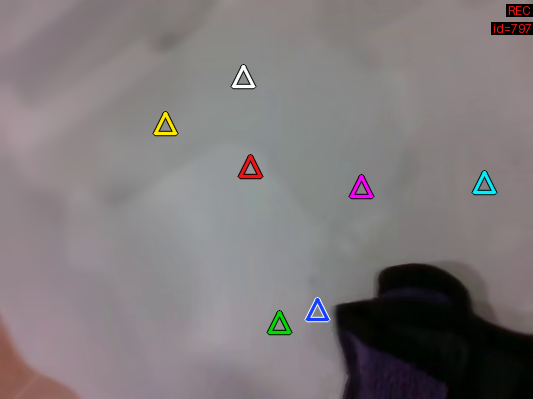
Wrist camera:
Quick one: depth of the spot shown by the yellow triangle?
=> 292 millimetres
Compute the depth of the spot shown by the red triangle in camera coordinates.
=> 264 millimetres
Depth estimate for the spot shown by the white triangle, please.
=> 281 millimetres
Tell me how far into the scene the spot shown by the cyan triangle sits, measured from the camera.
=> 222 millimetres
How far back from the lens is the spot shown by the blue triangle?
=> 234 millimetres
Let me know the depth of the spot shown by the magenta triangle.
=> 240 millimetres
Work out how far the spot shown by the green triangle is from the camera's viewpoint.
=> 238 millimetres
